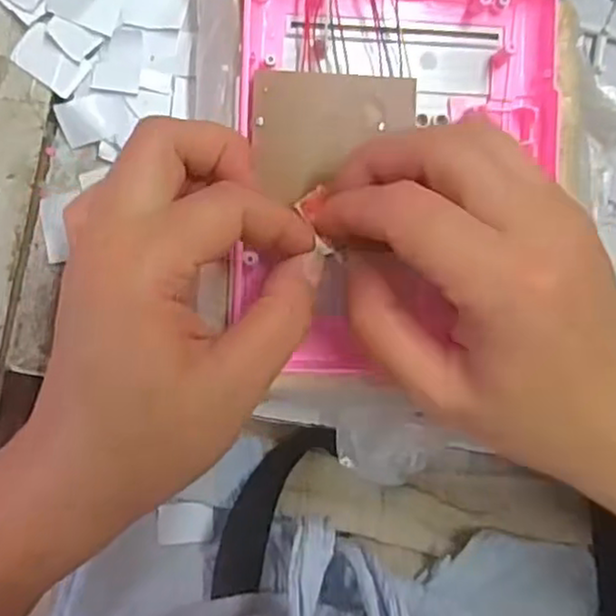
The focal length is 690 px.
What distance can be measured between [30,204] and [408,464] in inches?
7.77

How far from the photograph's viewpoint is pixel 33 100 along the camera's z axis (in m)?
0.29

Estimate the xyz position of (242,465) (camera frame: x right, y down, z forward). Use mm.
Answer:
(-37, 86, 404)

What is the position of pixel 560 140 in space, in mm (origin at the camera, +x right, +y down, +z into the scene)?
(106, -72, 284)

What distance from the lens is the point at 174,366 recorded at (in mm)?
209

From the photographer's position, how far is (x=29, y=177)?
29.5 centimetres

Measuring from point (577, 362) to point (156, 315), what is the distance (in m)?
0.12

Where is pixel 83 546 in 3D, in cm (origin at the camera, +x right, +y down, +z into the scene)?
(-7.1, 7.3, 22.9)

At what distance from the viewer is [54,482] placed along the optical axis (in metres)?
0.22

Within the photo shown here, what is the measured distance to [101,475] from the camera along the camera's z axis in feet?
0.72

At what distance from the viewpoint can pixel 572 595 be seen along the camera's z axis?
0.41 metres

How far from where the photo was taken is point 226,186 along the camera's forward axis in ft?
0.73

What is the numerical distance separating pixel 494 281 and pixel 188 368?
0.307 ft

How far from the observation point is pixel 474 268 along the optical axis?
0.20 m

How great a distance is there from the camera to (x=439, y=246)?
7.93 inches
